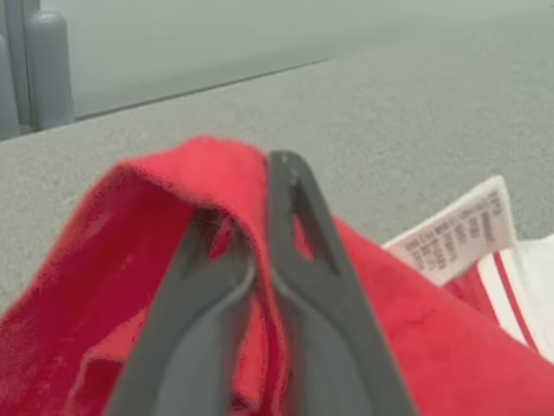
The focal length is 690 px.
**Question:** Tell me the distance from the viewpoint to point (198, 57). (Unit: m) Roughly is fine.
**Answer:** Approximately 0.83 metres.

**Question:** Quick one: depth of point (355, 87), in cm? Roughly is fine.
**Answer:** 49 centimetres, roughly.

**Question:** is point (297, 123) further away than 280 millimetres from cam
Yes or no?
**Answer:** yes

